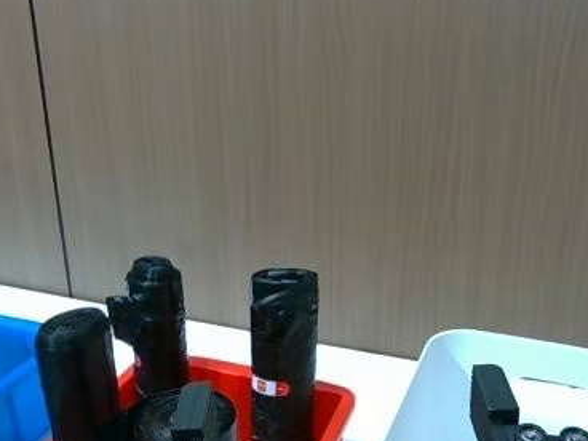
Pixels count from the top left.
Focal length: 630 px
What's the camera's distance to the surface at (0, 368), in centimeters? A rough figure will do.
It's roughly 58 centimeters from the lens.
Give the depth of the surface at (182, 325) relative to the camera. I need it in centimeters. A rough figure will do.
The camera is 47 centimeters from the surface at (182, 325).
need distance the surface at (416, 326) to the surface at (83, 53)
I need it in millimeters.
About 435 millimeters.
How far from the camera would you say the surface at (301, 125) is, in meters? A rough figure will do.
Maybe 0.59 meters.
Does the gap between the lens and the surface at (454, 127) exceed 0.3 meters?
Yep.
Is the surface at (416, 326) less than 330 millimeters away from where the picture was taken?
Nope.
